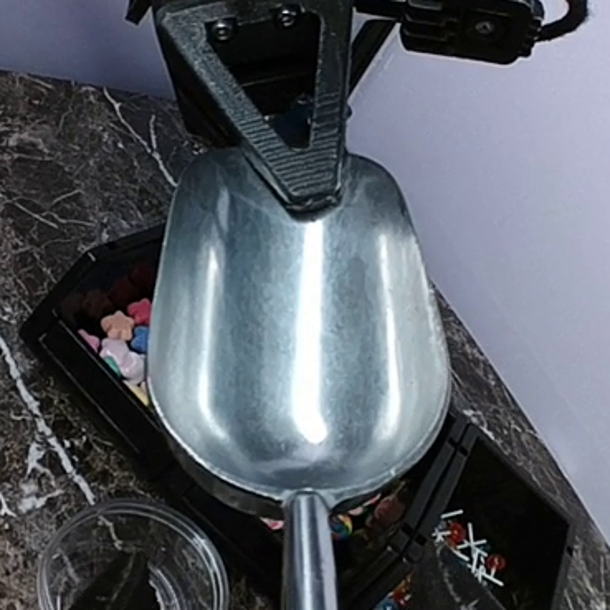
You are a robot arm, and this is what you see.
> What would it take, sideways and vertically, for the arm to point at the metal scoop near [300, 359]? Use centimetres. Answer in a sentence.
The offset is 0.3 cm to the right and 2.1 cm up.
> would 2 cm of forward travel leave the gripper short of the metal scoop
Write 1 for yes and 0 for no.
1
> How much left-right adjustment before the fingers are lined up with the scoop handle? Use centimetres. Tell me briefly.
Approximately 0.4 cm to the right.
